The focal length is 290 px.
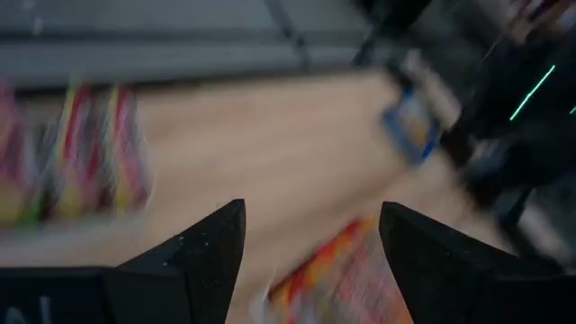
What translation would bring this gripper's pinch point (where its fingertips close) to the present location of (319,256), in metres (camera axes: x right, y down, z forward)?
(0.020, 0.074, 0.185)

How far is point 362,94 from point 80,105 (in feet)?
1.68

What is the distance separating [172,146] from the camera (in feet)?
1.27

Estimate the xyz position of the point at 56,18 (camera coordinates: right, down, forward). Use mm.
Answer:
(-1042, -652, 1282)

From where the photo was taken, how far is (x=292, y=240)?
1.303ft

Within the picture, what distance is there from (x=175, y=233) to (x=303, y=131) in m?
0.26

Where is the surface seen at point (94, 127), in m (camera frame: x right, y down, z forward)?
(-0.174, -0.033, 0.257)

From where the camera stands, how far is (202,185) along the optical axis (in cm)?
37.9

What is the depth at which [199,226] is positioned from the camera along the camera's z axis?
0.08m

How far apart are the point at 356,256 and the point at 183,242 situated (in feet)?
0.88

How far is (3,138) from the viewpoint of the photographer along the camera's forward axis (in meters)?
0.22

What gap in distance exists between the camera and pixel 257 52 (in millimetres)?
536

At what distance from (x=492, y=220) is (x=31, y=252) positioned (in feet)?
2.48

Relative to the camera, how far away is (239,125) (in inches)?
17.68

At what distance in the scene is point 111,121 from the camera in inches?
10.46

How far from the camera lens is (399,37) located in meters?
2.82

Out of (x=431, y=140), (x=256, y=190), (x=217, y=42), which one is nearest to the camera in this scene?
(x=256, y=190)

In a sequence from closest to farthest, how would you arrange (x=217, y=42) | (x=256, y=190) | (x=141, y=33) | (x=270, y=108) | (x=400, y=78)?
(x=256, y=190), (x=270, y=108), (x=400, y=78), (x=141, y=33), (x=217, y=42)

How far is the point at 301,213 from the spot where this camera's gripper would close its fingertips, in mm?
317

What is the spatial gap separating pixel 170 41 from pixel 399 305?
158.1cm

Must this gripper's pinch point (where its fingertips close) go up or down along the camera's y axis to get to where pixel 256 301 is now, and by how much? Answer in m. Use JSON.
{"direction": "down", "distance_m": 0.141}

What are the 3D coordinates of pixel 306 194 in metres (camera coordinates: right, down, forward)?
(0.024, 0.045, 0.442)

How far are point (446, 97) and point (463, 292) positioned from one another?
0.84m

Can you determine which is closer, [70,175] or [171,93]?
[70,175]

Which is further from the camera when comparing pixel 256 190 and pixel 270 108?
pixel 270 108

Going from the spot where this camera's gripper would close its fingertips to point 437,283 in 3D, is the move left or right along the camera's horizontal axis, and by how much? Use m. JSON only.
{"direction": "right", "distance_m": 0.027}

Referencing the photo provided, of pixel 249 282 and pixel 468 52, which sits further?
pixel 468 52
